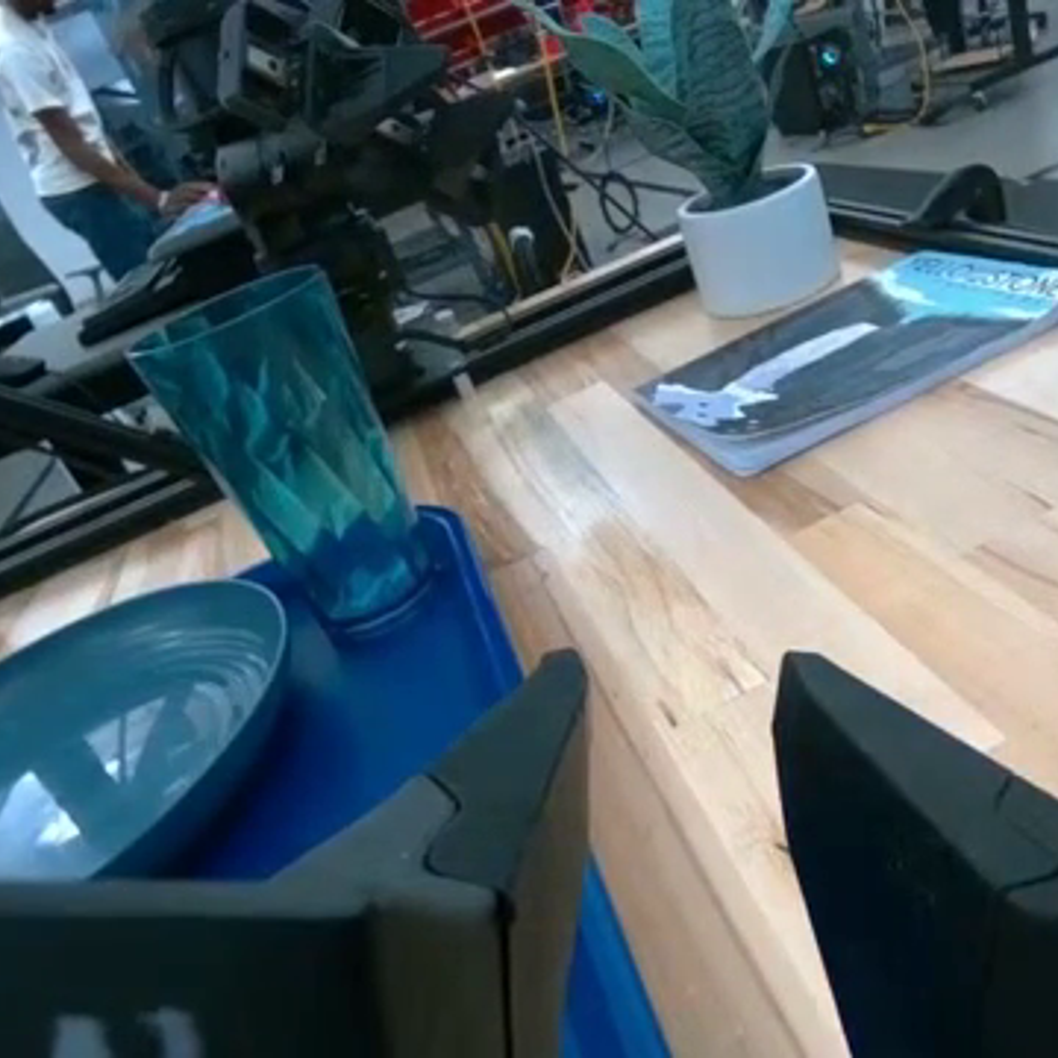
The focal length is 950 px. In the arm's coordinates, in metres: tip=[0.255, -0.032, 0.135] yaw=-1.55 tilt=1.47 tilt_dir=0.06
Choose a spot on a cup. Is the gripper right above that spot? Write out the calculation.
Cup: at (295, 442)
Spot straight below the gripper: below the image
Offset right in the image ≈ -0.151 m
Offset up in the image ≈ 0.280 m
Image right, in the arm's axes = (cos(yaw), sin(yaw)) = (cos(-1.55), sin(-1.55)) = (0.021, -1.000)
Image up, in the arm's axes = (-sin(yaw), cos(yaw)) = (1.000, 0.021)
Move = offset right × image right + offset up × image up = -0.151 × (0.021, -1.000) + 0.280 × (1.000, 0.021) = (0.277, 0.157) m
Goal = tip + move = (0.255, -0.032) + (0.277, 0.157) = (0.532, 0.125) m
Length of the move = √(0.277² + 0.157²) = 0.318 m
Lined up (within 0.02 m)? 0.318 ≥ 0.02, so no
